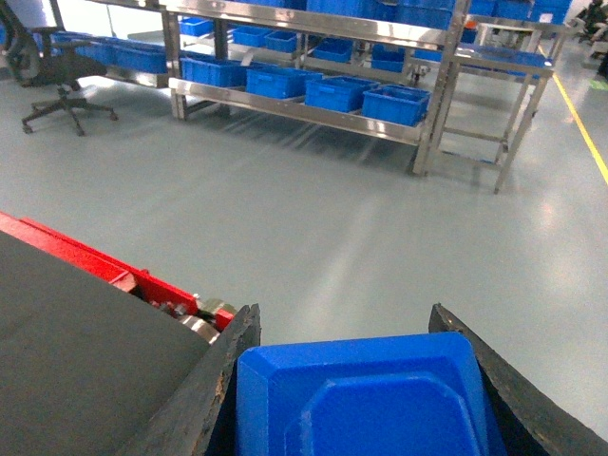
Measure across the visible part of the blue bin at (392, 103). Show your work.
Physical size ~ 40.4 cm
Edges: (364, 98), (426, 109)
Size in pixels = sqrt((426 - 364)**2 + (109 - 98)**2) = 63 px
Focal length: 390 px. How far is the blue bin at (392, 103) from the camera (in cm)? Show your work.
Depth = focal length * physical size / size in pixels = 390 * 40.4 / 63 = 250.1 cm
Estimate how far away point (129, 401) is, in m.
0.364
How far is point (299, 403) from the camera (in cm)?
6.3
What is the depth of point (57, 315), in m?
0.429
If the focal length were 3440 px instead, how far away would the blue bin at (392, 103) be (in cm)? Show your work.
Depth = focal length * physical size / size in pixels = 3440 * 40.4 / 63 = 2206.0 cm
